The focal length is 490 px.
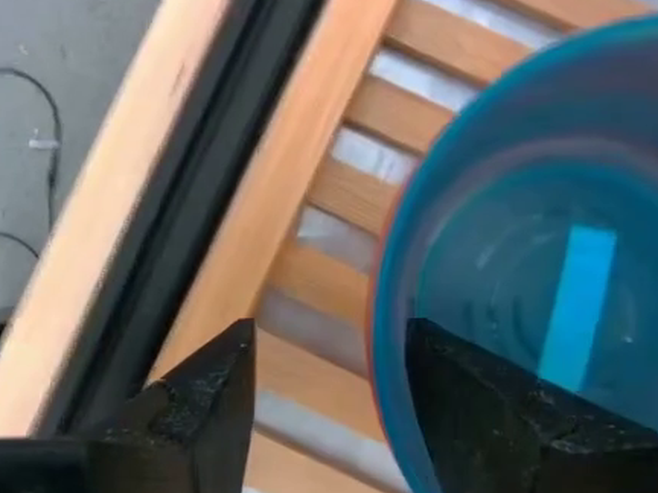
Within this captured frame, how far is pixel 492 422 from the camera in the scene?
0.071m

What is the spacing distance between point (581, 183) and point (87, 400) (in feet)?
0.466

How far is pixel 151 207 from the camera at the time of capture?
131 mm

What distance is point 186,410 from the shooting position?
0.064 metres

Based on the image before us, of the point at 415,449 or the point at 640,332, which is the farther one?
the point at 640,332

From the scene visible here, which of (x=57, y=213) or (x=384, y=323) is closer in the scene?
(x=384, y=323)

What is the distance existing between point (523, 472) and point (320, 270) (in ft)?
0.276

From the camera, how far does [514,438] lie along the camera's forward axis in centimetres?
6.6

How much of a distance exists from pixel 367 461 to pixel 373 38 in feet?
0.380

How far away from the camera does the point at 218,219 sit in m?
0.132

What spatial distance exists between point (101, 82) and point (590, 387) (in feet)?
3.512

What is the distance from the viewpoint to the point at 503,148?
0.402 ft

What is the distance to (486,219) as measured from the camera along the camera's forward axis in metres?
0.132

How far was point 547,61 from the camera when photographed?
0.321ft

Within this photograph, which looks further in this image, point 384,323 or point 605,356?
point 605,356

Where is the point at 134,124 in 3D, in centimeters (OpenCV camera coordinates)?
(-5.5, -3.5, 13.5)

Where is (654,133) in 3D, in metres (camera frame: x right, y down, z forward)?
(0.076, -0.027, 0.122)

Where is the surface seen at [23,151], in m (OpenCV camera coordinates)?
(-0.630, -0.197, 0.964)

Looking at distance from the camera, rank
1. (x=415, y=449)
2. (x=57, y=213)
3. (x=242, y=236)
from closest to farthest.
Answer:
(x=415, y=449) → (x=242, y=236) → (x=57, y=213)

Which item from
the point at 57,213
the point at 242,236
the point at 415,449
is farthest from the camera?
the point at 57,213

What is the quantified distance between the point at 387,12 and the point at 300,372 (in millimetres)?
101

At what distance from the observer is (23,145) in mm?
965

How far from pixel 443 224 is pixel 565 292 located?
38mm
